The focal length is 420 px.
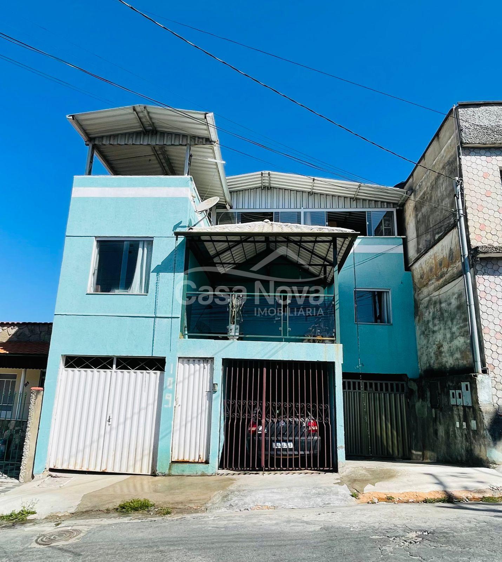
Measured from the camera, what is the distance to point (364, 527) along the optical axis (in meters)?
4.94

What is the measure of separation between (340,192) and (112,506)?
11.1m

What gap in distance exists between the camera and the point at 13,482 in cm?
800

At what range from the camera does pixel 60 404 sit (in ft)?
28.0

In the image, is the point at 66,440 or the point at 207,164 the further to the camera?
the point at 207,164

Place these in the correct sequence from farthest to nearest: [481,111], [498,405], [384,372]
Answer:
[384,372] > [481,111] > [498,405]

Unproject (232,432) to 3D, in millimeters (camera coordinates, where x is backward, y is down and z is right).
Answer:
(-9070, 3316, -410)

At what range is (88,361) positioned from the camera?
29.0ft

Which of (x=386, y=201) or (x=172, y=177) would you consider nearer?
(x=172, y=177)

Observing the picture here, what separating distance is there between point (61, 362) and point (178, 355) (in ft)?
8.17

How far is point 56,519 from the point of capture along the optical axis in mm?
5875

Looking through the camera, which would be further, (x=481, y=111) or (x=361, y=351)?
(x=361, y=351)

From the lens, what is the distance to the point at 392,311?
1246 cm

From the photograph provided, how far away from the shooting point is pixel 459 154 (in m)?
9.88

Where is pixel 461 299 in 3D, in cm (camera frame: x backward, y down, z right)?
(-943, 42, 479)

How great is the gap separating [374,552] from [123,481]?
5.10m

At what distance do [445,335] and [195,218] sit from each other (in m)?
6.77

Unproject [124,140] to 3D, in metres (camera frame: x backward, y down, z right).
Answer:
(-10.20, -3.45, -3.10)

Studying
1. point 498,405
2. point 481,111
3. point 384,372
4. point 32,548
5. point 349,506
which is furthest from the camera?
point 384,372

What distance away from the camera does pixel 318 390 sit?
9.21m

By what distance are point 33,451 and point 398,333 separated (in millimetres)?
9710

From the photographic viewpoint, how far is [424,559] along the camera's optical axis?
3967 mm

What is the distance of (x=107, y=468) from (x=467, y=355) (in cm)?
785
